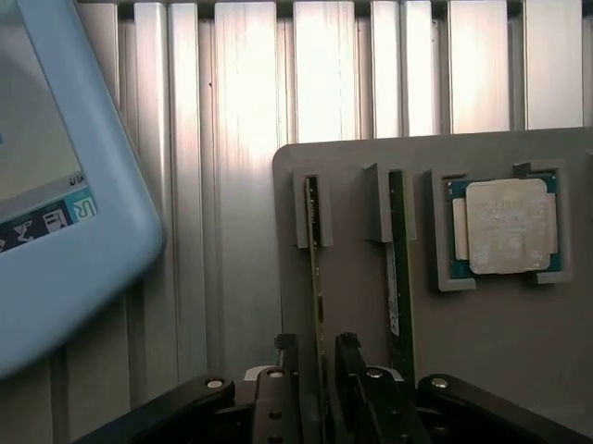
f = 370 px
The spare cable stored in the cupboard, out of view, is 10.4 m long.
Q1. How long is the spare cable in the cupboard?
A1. 10.4 m

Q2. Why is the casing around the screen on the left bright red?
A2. The casing around that screen is actually light blue, not red.

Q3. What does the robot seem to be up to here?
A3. It seems to be gripping or placing a thin upright circuit board in a holder.

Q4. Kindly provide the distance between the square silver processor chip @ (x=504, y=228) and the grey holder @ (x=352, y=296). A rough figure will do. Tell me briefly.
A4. About 8 cm apart.

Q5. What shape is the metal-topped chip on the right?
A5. It is roughly square.

